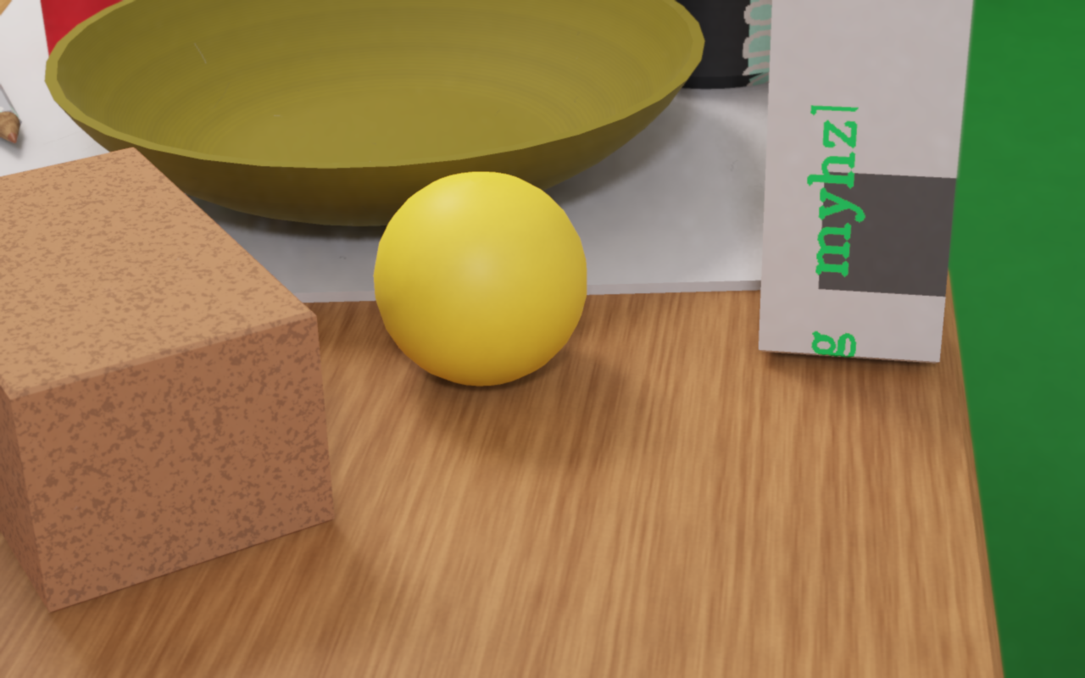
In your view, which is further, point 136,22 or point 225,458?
point 136,22

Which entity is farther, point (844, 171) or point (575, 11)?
point (575, 11)

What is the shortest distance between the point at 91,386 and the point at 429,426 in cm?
8.6

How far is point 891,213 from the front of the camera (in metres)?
0.37

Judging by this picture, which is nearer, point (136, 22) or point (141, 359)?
point (141, 359)

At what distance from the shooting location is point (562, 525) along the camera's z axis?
0.34 metres

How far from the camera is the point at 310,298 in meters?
0.42

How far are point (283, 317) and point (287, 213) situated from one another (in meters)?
0.11

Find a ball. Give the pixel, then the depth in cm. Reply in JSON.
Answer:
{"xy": [481, 278], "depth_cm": 35.8}

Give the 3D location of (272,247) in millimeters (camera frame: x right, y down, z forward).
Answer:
(-65, -22, 443)

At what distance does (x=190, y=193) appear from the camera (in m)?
0.43

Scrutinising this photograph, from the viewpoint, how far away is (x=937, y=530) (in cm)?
33.4

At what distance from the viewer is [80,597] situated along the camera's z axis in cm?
31.9

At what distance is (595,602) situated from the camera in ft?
1.04

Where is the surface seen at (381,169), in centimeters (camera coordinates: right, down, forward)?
(-3.5, -3.7, 39.9)

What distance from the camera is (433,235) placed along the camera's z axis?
36.1 cm

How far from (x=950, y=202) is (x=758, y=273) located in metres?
0.07

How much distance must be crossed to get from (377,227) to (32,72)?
0.17 meters
